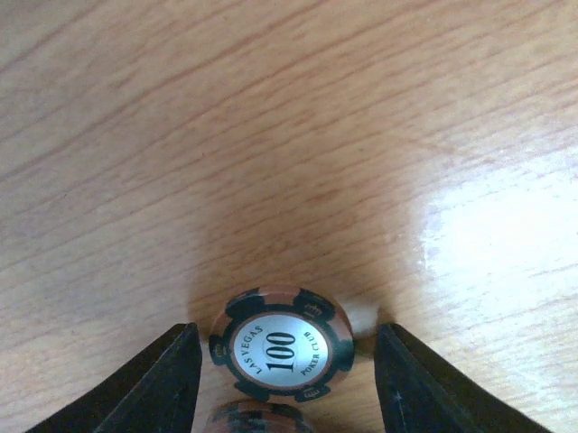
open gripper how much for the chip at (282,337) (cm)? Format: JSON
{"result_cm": 3.8}

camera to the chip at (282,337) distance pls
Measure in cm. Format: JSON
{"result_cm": 9.2}

